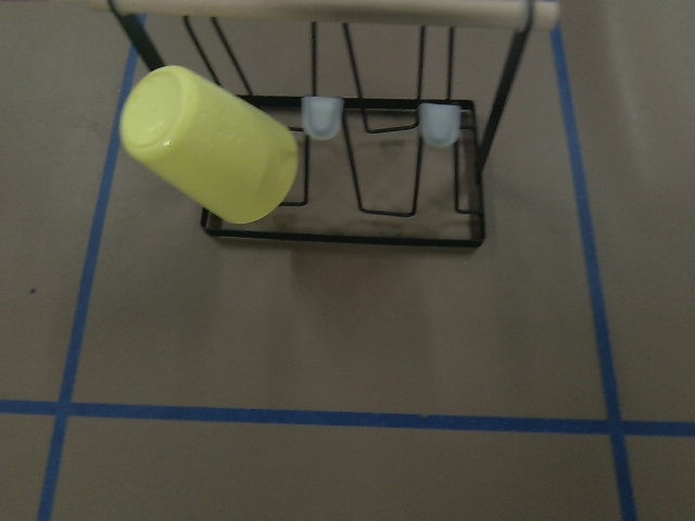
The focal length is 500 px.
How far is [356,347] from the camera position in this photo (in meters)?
0.382

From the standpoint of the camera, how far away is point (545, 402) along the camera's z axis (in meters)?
0.364

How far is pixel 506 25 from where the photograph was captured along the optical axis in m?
0.263

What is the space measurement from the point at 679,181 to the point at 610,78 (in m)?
0.110

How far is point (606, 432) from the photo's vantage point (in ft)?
1.167

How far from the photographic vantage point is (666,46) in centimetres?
45.6

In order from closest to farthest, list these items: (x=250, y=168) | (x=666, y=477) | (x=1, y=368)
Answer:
(x=250, y=168)
(x=666, y=477)
(x=1, y=368)

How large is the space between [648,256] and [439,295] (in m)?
0.168

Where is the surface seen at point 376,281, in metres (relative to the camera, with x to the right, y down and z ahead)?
(0.023, 0.015, 0.397)

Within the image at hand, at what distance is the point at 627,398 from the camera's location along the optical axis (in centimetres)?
36.2

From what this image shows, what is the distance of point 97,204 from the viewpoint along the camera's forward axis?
43.0 centimetres

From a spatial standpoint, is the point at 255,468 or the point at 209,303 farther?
the point at 209,303

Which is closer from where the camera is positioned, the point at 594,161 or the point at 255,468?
the point at 255,468

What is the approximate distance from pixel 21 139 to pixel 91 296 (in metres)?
0.172

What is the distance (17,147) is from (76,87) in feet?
0.250

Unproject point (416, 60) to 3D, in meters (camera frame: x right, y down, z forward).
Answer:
(0.063, -0.186, 0.463)

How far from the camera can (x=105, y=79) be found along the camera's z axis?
1.552 feet

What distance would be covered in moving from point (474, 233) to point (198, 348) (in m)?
0.234

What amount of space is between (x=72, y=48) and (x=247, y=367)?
0.362 meters

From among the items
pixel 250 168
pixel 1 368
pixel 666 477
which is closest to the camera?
pixel 250 168

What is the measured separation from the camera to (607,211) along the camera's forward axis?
0.408 meters

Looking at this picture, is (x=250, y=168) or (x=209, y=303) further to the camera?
(x=209, y=303)

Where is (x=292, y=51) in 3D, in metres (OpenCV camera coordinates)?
(-0.051, -0.198, 0.472)
